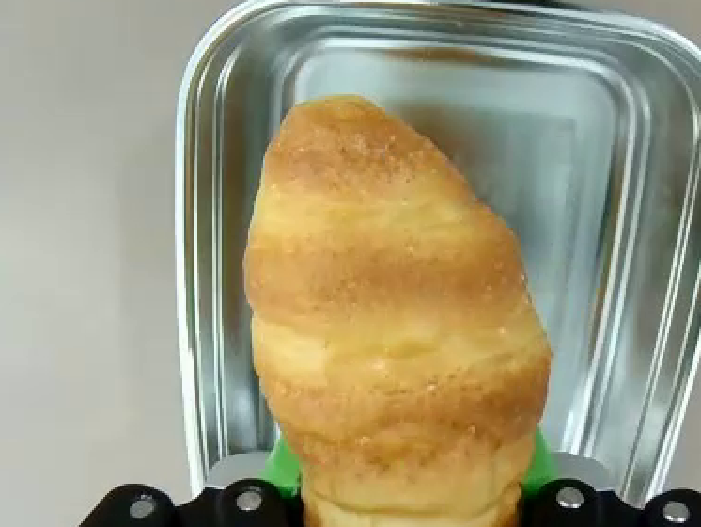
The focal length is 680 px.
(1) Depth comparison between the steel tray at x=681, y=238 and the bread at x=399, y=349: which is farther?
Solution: the steel tray
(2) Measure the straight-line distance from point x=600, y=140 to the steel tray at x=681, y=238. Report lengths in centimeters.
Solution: approximately 4.4 cm
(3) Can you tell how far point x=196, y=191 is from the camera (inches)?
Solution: approximately 6.3 in
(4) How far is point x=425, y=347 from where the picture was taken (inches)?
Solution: approximately 3.9 in
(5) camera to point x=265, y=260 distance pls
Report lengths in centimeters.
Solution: approximately 10.6 cm
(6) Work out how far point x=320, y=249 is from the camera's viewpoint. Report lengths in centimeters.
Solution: approximately 10.1 cm
